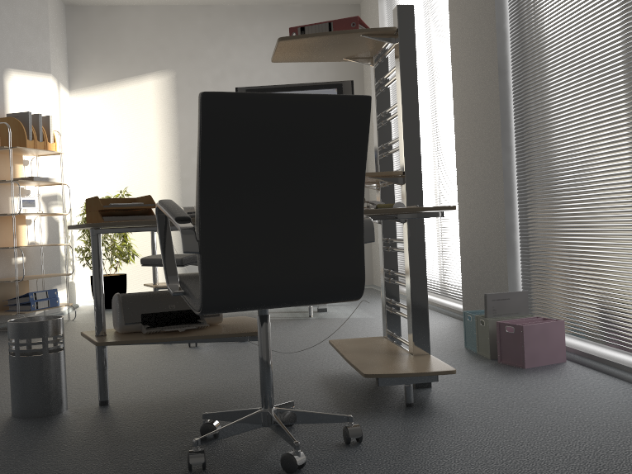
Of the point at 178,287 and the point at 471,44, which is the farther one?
the point at 471,44

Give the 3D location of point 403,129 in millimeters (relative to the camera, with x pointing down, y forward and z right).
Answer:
(-438, 2968, 356)

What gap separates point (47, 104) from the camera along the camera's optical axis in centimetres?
643

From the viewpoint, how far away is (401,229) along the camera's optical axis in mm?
6727

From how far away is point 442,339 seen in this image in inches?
164

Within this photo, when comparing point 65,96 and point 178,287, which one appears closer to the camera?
point 178,287

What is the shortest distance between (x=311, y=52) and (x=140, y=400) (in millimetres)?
1671

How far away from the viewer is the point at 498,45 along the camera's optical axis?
13.6 ft

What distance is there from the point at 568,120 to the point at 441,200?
206 cm

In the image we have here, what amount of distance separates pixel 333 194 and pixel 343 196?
0.10 feet

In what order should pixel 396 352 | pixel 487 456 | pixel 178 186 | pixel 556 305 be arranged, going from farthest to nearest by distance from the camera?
pixel 178 186 → pixel 556 305 → pixel 396 352 → pixel 487 456

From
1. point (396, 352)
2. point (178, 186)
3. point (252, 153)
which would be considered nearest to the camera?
point (252, 153)

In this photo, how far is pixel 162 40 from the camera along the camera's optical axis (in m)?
7.40

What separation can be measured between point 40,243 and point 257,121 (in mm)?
4668

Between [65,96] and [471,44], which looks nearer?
[471,44]

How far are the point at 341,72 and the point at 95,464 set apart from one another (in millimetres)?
6032

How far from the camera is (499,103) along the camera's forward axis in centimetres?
414

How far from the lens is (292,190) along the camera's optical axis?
6.70 feet

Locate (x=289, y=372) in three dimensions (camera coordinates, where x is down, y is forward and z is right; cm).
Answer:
(64, 344, -12)

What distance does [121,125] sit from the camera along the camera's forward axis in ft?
24.1

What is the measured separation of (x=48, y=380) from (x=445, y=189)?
3.34m

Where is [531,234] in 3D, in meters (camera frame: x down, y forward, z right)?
(-0.02, 3.98, 1.17)

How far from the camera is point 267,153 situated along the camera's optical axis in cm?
198
